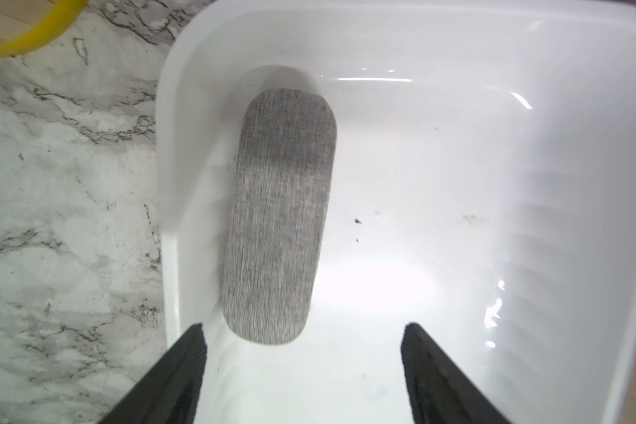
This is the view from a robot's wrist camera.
If the gripper moves 0.08 metres in the direction it points, is it still short of the white tray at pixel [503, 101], or not? (Y/N)
Y.

Where does the white tray sit, left or right, with respect to the gripper?
right

by how far is the white tray above or below the gripper axis in the wrist cam image
(in m) Leave out the unit. Use signs: + is up.
+0.051

